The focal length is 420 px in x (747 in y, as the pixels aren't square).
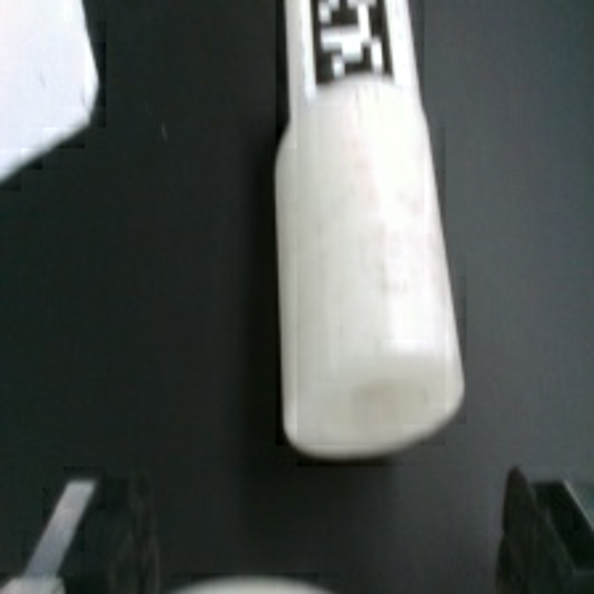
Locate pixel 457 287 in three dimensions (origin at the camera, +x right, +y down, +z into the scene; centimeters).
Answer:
(5.0, -0.1, 13.5)

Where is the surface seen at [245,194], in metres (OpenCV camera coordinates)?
(-0.018, -0.018, 0.137)

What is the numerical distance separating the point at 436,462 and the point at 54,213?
0.416 ft

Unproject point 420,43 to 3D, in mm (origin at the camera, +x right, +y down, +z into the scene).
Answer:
(42, -49, 147)

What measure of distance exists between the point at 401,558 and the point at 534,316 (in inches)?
2.39

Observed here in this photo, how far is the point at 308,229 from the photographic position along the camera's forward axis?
9.1 centimetres

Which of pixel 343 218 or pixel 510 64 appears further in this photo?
pixel 510 64

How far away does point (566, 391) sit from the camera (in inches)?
5.13

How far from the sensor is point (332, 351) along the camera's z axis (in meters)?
0.08

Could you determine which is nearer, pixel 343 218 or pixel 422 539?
pixel 343 218

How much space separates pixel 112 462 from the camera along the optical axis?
12.4 centimetres

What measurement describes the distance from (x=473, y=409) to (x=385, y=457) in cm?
2.8

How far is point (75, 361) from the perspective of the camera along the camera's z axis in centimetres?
12.8

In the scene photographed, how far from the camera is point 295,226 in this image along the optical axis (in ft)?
0.31

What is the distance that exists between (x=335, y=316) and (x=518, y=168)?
91 mm

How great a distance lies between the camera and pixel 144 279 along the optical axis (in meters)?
0.13

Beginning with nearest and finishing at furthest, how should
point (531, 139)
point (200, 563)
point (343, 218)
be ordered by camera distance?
1. point (343, 218)
2. point (200, 563)
3. point (531, 139)

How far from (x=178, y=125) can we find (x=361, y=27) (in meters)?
0.07

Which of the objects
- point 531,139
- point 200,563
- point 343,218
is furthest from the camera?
point 531,139

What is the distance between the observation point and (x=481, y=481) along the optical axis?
0.410 feet

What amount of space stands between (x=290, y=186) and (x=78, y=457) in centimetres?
8.0

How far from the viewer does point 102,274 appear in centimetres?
13.2

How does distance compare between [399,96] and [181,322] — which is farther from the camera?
[181,322]
